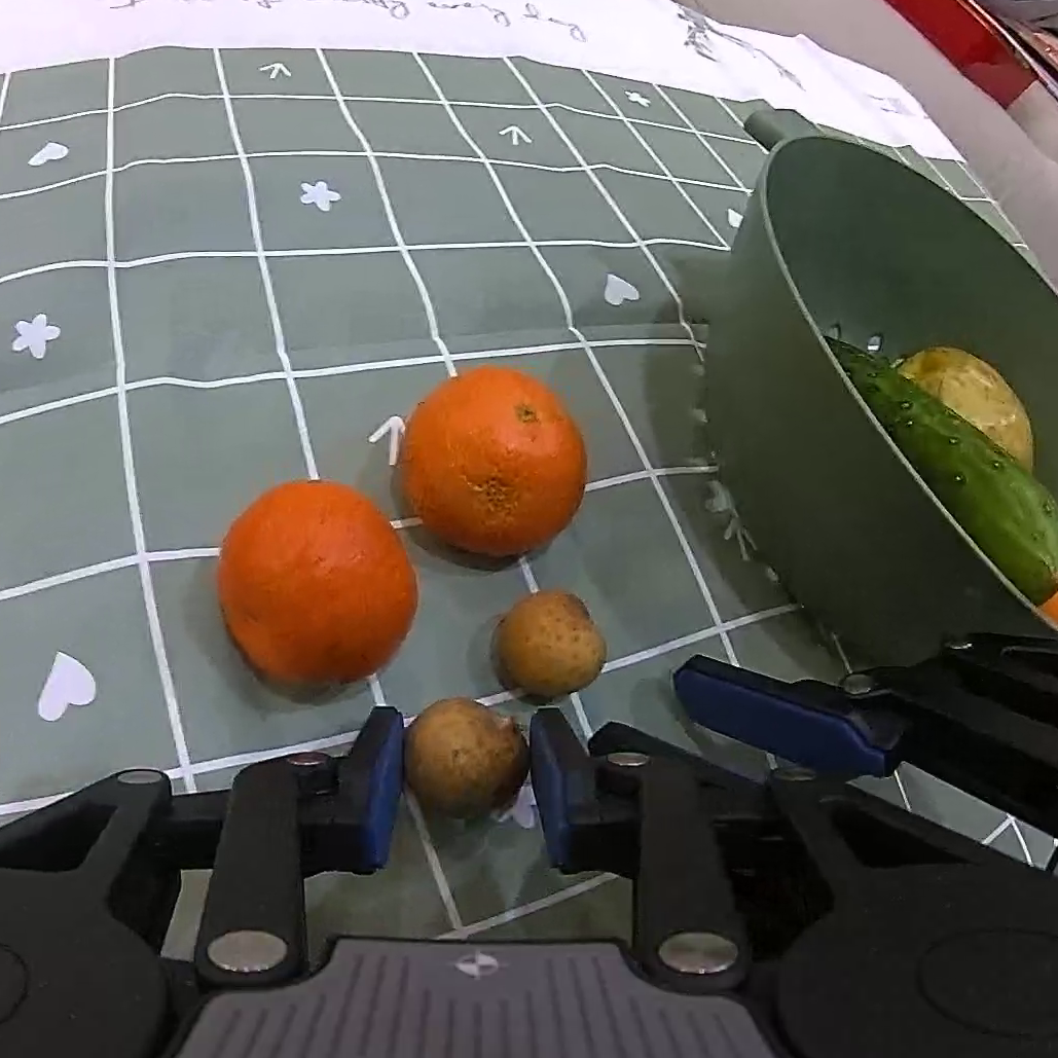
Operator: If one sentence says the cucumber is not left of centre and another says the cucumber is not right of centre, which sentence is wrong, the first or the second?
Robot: The second.
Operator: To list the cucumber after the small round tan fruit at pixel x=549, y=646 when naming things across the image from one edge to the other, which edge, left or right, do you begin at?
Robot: Left.
